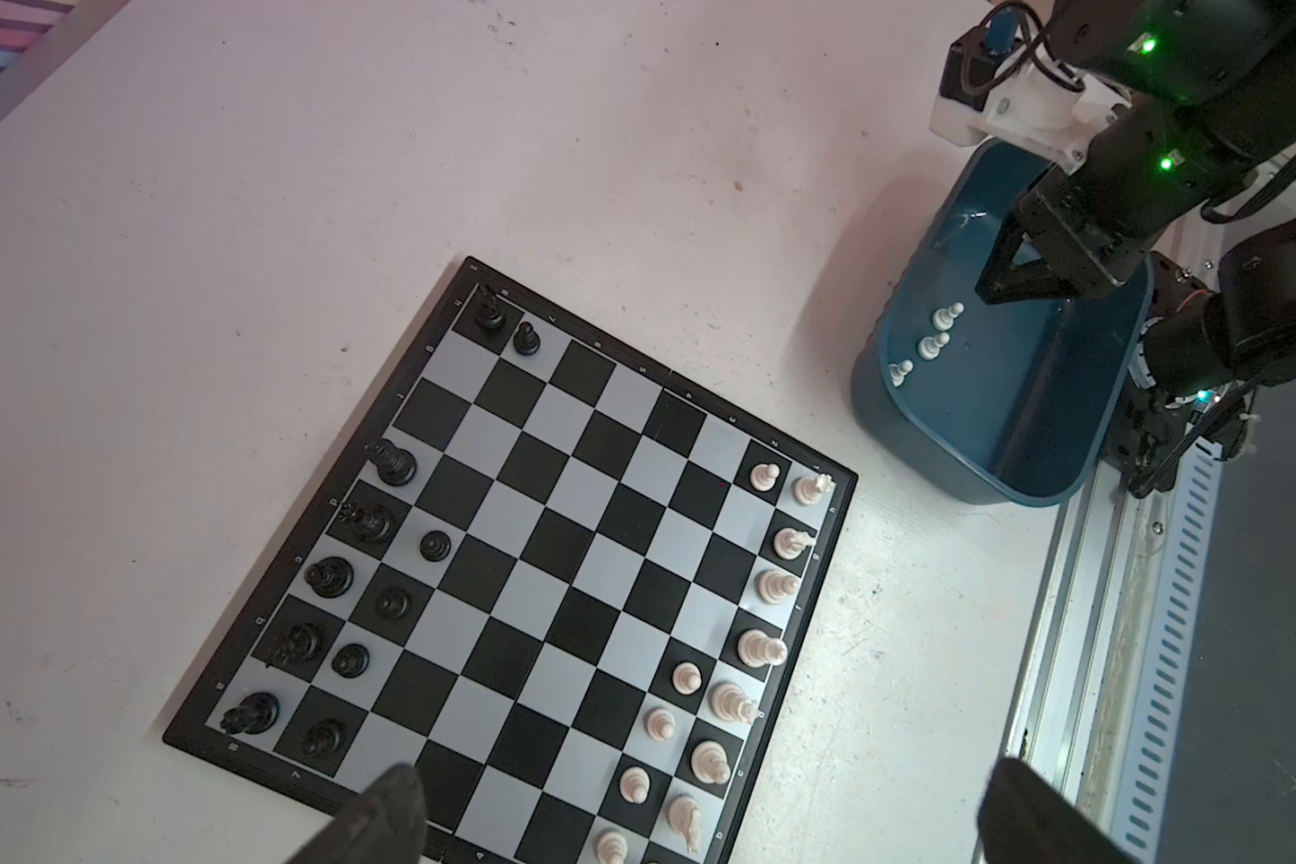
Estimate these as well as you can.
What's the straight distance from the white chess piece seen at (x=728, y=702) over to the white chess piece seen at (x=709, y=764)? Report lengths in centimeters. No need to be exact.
About 3cm, straight-line.
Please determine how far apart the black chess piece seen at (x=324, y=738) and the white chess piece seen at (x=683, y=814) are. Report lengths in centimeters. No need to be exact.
approx 18cm
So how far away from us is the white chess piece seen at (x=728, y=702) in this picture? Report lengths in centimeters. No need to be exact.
That's 34cm.
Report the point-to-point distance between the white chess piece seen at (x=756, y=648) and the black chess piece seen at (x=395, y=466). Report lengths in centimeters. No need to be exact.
I get 21cm.
